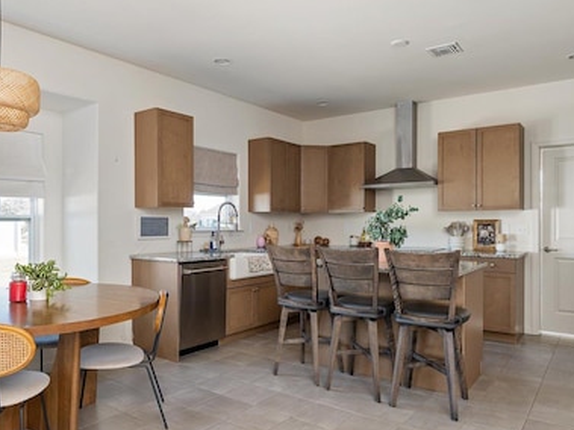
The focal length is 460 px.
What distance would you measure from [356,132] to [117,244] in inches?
147

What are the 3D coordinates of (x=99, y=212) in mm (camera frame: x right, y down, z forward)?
(-1714, -18, 4092)

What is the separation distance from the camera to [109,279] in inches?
165

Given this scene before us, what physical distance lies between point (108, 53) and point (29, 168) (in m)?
1.27

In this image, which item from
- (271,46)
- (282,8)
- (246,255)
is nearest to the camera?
(282,8)

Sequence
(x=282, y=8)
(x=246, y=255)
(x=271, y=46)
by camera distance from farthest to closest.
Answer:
(x=246, y=255)
(x=271, y=46)
(x=282, y=8)

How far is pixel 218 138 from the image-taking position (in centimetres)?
547

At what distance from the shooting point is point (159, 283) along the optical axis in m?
4.24

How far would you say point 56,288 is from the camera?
2694 mm

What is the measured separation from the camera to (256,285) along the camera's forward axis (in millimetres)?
5026

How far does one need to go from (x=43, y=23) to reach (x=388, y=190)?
4.39m

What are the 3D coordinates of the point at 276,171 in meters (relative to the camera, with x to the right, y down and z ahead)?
(-0.15, -0.55, 5.90)

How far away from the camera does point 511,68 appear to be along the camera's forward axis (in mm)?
4694

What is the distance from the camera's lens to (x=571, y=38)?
3941 mm

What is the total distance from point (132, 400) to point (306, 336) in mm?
1606

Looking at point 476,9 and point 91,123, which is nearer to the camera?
point 476,9

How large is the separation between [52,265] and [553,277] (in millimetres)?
5085

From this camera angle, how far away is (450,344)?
293cm

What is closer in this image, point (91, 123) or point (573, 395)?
point (573, 395)

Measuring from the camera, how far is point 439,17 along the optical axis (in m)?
3.51

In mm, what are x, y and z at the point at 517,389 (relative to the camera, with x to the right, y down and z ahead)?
(1719, 1314, 3476)

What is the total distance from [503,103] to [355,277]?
3497 mm

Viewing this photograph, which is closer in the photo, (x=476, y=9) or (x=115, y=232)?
(x=476, y=9)
